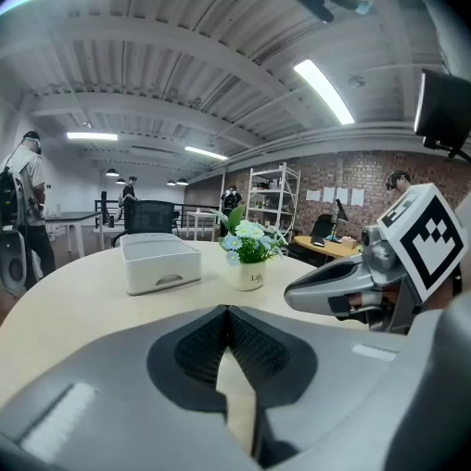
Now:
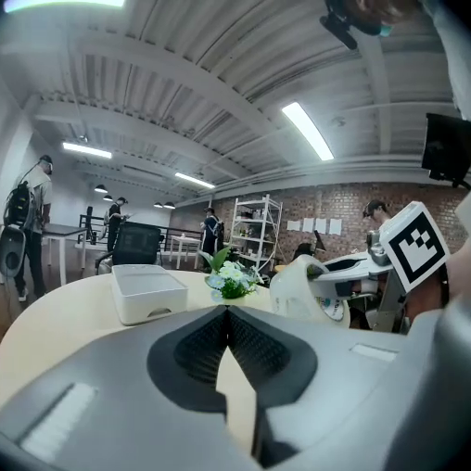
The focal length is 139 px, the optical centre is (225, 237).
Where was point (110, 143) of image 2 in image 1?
[115, 125]
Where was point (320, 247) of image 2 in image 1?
[342, 217]
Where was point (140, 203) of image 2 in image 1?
[153, 183]
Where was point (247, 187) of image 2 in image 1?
[261, 157]
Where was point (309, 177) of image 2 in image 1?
[328, 143]
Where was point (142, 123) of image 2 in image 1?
[144, 100]
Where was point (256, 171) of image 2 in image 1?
[270, 139]
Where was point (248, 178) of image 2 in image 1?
[262, 146]
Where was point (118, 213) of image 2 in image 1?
[132, 194]
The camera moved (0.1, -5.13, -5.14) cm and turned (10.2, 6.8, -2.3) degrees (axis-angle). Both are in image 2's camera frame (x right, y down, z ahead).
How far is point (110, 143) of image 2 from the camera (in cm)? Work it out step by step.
In image 1: (115, 125)
Lens distortion: too large to triangulate
Estimated depth ≈ 275.2 cm
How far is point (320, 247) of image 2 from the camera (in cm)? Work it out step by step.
In image 1: (342, 217)
Lens distortion: too large to triangulate
Estimated depth ≈ 162.0 cm
